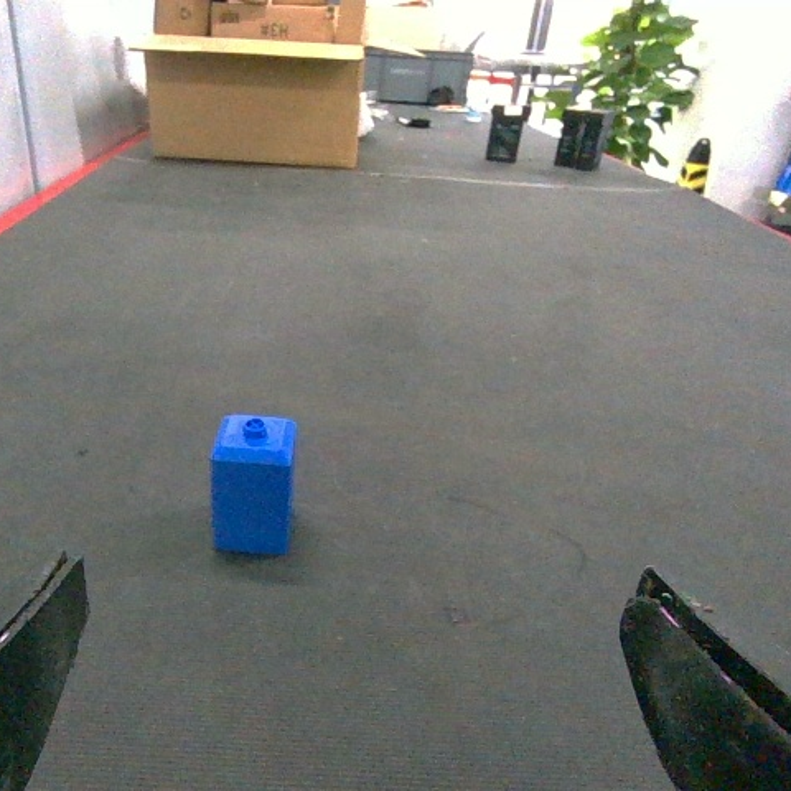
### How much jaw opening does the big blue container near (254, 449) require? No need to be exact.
45 millimeters.

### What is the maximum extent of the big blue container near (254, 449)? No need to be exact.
82 millimeters.

